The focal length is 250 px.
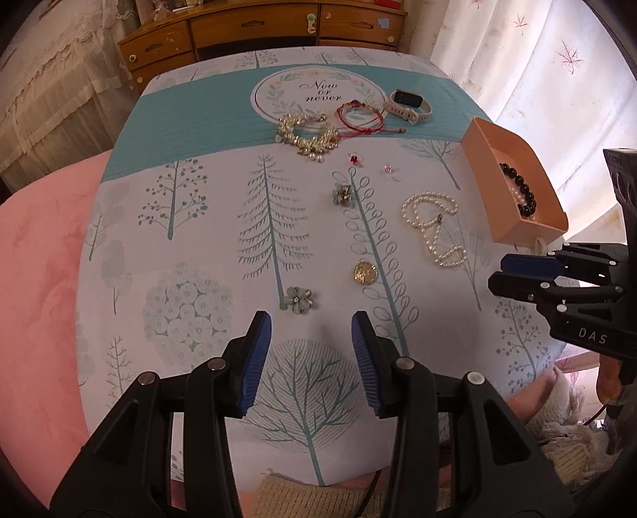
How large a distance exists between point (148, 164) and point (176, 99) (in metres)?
0.160

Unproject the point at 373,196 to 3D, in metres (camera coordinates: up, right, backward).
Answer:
(0.053, 0.061, -0.232)

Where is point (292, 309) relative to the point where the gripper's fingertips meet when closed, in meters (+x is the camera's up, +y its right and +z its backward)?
(-0.012, -0.015, -0.056)

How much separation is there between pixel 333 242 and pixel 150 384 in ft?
0.572

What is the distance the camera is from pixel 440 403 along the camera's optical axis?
6.3 cm

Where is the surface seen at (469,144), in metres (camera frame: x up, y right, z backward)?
(0.145, 0.216, -0.260)

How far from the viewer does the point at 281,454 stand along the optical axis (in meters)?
0.137

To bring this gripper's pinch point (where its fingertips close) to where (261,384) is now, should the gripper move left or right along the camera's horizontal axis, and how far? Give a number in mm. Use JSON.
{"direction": "left", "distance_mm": 38}

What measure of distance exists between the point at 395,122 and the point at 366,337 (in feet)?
0.977

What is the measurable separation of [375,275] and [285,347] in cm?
9.2

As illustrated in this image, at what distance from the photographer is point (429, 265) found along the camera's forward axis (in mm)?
205

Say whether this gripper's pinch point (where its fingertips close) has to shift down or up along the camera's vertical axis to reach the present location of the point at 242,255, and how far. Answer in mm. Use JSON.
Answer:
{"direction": "up", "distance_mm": 30}

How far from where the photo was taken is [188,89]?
0.321 metres

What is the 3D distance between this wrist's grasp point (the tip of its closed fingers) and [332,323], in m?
0.059

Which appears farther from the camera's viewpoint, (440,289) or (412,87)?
(412,87)

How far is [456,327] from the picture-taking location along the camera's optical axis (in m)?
0.181

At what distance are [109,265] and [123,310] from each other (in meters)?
0.055

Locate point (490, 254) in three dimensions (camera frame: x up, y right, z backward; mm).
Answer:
(-5, 193, -211)

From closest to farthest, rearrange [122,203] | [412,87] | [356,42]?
[122,203], [412,87], [356,42]

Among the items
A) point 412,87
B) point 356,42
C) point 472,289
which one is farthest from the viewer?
point 356,42

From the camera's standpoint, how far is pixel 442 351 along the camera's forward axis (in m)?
0.173

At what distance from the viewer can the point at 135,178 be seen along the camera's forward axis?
237 millimetres

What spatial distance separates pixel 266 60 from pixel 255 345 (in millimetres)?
489

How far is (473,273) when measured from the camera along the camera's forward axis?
0.202 m

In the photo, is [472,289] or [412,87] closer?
[472,289]

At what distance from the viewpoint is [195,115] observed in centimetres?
28.5
